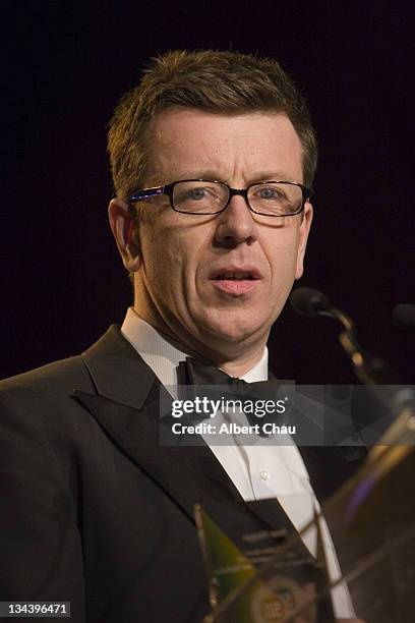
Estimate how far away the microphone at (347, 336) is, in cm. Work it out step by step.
Opposite edges: (297, 288), (387, 384)
True size across the line of sight ≈ 9.9 cm
Apparent size = sqrt((387 - 297)^2 + (384 - 288)^2) = 132 px
Focal length ≈ 4240 px
Distance = focal length * true size / apparent size = 4240 * 9.9 / 132 = 318.0 cm
